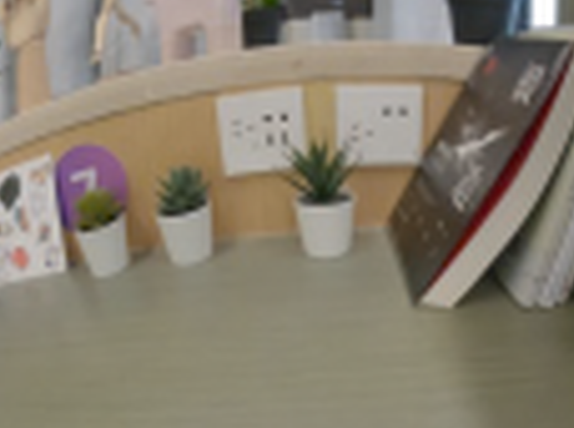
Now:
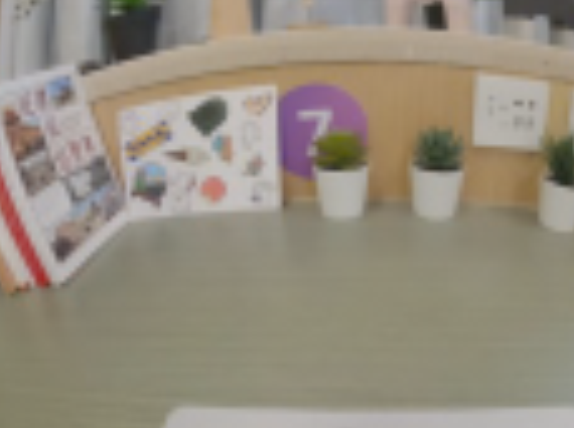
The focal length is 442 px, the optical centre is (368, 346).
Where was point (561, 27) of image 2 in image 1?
[352, 18]
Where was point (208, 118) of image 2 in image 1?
[9, 193]
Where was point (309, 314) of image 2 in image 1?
[21, 384]
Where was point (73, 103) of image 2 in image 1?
out of view
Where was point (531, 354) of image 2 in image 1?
[169, 423]
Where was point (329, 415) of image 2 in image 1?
out of view
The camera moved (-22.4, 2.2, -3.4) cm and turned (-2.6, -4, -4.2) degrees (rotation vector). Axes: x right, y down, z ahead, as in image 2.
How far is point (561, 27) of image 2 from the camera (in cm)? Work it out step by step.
Match in image 1: (352, 18)
Lens distortion: too large to triangulate
Estimated depth ≈ 43.3 cm
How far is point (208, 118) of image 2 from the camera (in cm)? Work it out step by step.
Match in image 1: (9, 193)
Lens distortion: too large to triangulate
Estimated depth ≈ 43.7 cm
